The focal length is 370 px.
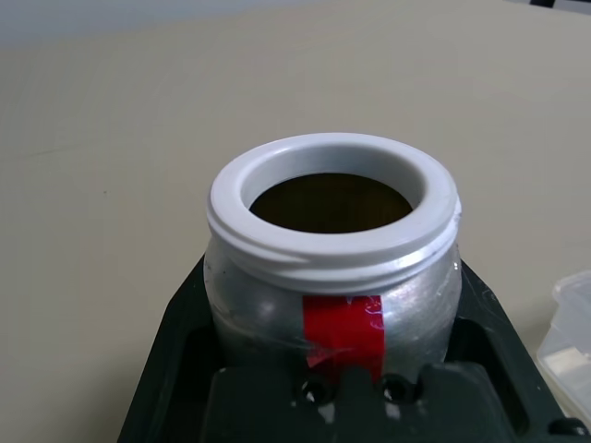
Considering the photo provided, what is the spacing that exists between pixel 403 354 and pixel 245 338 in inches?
1.24

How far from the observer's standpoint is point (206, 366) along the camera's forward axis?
0.272 ft

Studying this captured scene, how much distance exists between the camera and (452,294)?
7.8cm

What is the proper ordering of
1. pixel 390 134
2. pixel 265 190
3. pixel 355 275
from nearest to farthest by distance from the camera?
pixel 355 275 < pixel 265 190 < pixel 390 134

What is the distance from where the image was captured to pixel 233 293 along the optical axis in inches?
2.97

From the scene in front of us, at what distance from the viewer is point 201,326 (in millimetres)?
80

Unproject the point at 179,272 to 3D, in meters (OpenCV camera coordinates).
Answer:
(-0.072, 0.030, 0.218)

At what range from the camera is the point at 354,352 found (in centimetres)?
6.8

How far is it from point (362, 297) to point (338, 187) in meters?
0.040

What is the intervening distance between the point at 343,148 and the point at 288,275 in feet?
0.139

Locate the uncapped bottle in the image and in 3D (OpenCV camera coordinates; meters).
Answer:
(332, 268), at (0.006, 0.008, 0.066)

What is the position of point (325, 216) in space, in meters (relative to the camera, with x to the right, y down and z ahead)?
(0.007, -0.002, 0.105)

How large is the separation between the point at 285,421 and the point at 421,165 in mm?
61

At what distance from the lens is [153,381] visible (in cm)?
7.0

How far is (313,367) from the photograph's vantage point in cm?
6.9

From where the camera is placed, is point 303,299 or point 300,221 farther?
point 300,221

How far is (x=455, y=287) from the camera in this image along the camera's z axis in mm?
80

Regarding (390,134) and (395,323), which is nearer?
(395,323)
